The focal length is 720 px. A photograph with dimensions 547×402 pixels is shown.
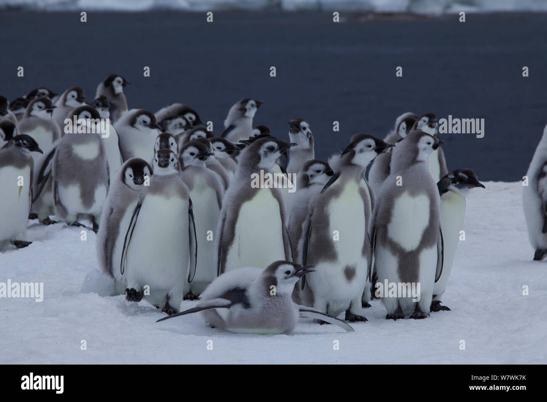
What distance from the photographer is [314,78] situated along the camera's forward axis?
43.6 metres

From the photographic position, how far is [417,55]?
170 ft

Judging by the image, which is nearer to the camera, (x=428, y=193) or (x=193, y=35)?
(x=428, y=193)

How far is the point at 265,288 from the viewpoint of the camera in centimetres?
302

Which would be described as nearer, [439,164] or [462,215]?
[462,215]

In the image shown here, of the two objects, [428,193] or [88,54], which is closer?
[428,193]

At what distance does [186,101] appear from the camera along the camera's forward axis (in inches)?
1198

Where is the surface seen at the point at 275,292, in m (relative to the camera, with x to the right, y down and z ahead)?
(0.01, 0.39, 3.02)

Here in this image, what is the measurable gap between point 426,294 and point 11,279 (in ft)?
7.73

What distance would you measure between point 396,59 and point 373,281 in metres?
46.4

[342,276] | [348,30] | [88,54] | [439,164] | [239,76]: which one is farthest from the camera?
[348,30]

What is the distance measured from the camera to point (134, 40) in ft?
218

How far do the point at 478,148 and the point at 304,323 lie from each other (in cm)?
1699

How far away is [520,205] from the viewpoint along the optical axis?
7258mm

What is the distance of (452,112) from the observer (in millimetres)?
26047

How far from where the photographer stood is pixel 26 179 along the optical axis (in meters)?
5.02

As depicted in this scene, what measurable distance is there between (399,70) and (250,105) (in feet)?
4.77

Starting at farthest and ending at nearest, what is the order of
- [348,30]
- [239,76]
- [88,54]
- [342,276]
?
[348,30] > [88,54] > [239,76] > [342,276]

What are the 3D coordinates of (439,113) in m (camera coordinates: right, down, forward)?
(6.13, -3.24, 26.45)

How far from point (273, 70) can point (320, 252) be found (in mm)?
3241

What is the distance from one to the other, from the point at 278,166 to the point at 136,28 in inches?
3092

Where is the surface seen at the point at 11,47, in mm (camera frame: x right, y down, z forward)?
(-20967, -12291, 57281)

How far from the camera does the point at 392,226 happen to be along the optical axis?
3467mm
